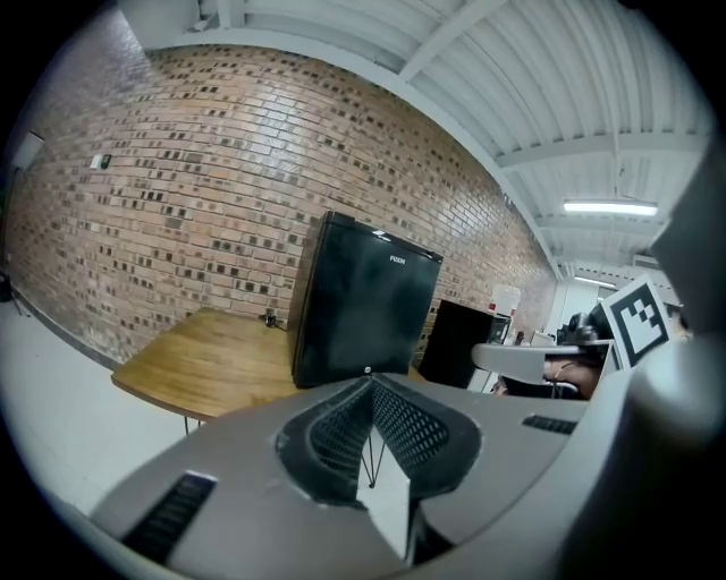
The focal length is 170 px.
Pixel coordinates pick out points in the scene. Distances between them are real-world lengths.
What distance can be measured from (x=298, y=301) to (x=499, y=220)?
2.216m

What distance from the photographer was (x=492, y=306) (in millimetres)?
1352

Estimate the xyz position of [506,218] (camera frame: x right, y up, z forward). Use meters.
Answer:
(1.705, 0.809, 1.691)

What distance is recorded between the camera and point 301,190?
0.833 m

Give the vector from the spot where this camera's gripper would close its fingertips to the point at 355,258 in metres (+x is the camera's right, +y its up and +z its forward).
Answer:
(-0.038, 0.115, 0.312)

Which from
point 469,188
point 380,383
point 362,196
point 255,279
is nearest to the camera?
point 380,383

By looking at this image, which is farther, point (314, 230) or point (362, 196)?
point (362, 196)

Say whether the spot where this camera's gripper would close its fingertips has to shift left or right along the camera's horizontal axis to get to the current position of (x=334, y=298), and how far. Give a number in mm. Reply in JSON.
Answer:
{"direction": "left", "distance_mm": 91}

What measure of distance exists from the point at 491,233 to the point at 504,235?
1.102 ft

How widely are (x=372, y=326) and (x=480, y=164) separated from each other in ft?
6.480

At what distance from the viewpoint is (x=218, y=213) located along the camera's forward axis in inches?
26.83

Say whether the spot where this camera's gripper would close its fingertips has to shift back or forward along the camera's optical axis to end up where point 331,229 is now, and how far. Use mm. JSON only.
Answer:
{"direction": "forward", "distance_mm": 276}

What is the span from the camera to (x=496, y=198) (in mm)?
1545

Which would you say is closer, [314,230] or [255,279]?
[314,230]

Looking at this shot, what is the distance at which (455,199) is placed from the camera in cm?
128.5

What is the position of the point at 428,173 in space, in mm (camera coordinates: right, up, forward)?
(459, 836, 1131)

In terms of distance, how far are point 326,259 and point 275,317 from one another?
21.81 inches

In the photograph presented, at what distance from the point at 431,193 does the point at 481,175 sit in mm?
829

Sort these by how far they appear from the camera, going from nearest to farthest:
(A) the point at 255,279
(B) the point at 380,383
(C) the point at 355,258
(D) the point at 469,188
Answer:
1. (B) the point at 380,383
2. (C) the point at 355,258
3. (A) the point at 255,279
4. (D) the point at 469,188

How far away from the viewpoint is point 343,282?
42.0 cm

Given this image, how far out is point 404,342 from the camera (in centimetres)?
55.8

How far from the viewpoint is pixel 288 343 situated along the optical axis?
58.9 centimetres

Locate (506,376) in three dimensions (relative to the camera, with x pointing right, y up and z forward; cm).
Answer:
(12.4, -8.3, 11.7)

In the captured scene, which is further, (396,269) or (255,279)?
(255,279)

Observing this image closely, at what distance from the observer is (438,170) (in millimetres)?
1163

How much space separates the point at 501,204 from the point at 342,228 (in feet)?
7.231

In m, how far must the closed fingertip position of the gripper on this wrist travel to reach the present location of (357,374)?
0.442
